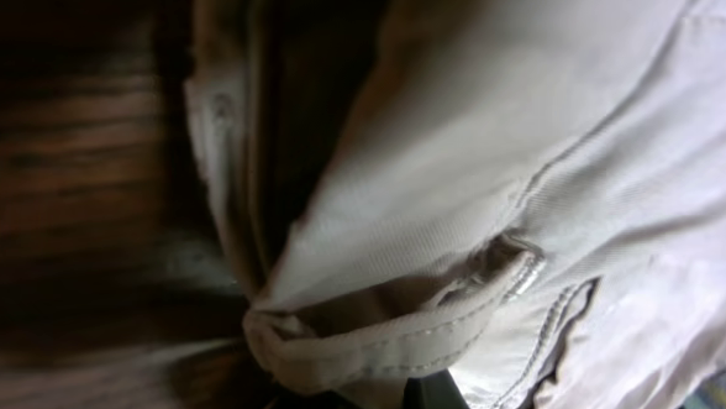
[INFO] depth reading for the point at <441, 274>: 9.4 centimeters.
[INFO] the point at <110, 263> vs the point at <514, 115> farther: The point at <514, 115>.
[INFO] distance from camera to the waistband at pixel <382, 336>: 7.7 centimeters.
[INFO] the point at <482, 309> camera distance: 9.7 centimeters.
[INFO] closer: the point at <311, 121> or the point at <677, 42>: The point at <311, 121>.
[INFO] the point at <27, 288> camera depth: 6.2 centimeters.
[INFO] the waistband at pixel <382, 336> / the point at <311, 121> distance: 4.2 centimeters.
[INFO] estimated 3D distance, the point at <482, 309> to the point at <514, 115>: 4.6 centimeters.
